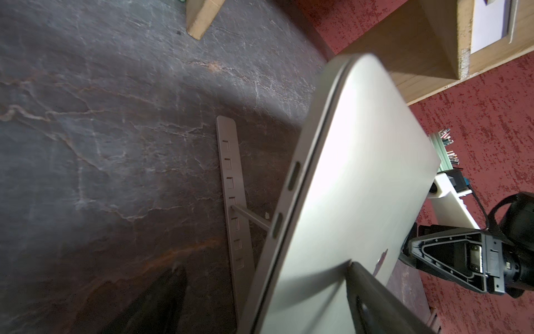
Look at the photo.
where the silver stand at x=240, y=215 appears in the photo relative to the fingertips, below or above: above
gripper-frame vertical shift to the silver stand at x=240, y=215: down: 26 mm
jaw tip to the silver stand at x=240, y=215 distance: 79 mm
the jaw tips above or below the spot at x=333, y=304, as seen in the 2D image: above
